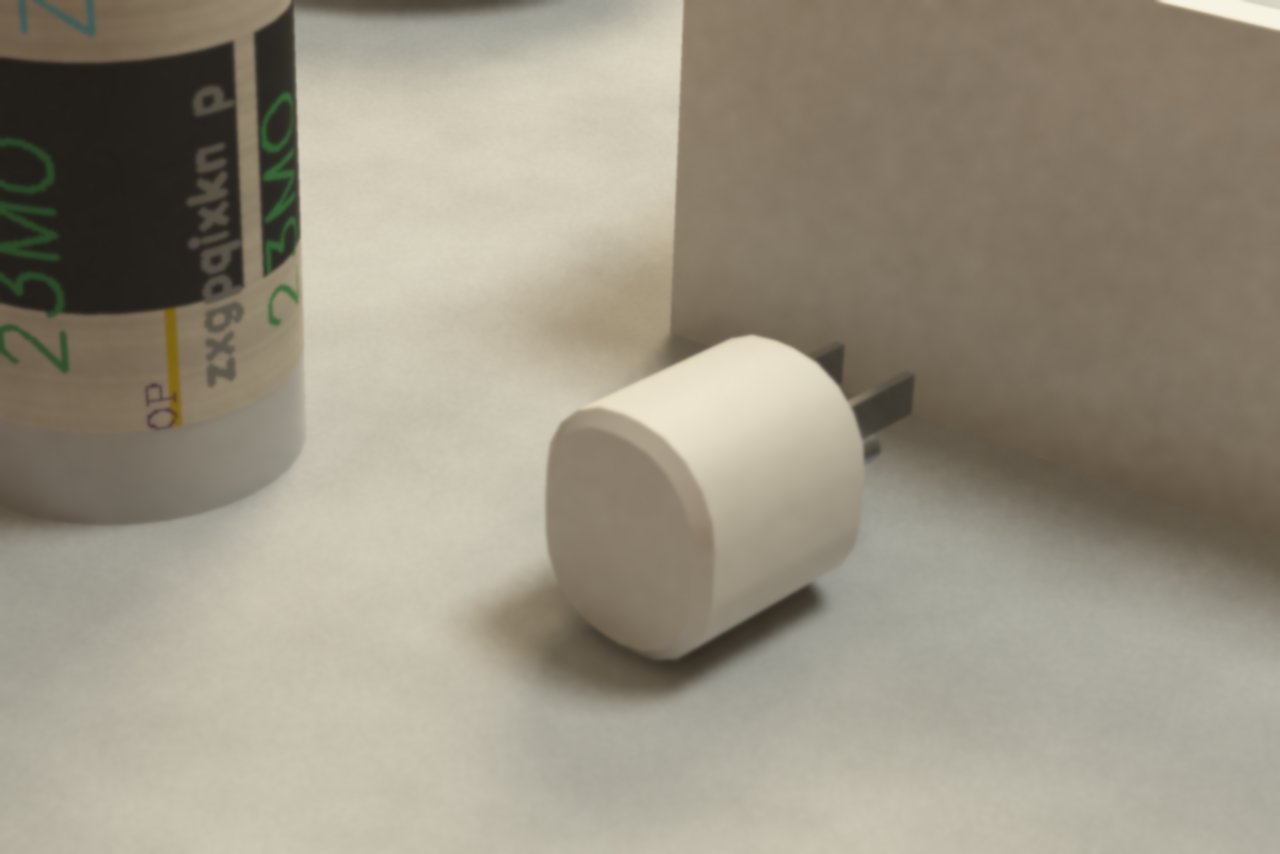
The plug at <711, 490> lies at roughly 34.4cm from the camera.
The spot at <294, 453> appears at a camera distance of 40.5cm.
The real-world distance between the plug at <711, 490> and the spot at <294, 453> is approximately 8.6cm.
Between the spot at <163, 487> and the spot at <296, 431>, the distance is 2.6cm.
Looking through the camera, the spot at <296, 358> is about 39.9cm away.
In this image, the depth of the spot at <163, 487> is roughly 38.6cm.
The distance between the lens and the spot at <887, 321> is 42.0cm.
